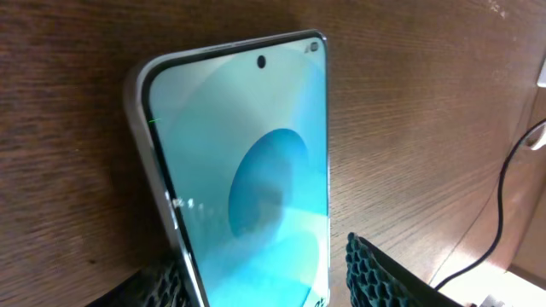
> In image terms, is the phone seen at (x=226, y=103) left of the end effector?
Yes
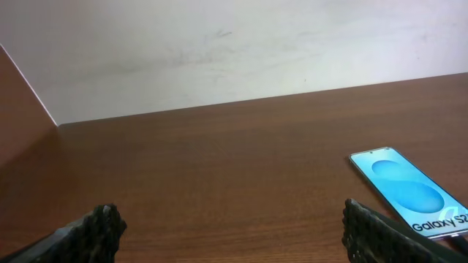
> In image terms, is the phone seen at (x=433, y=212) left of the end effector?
No
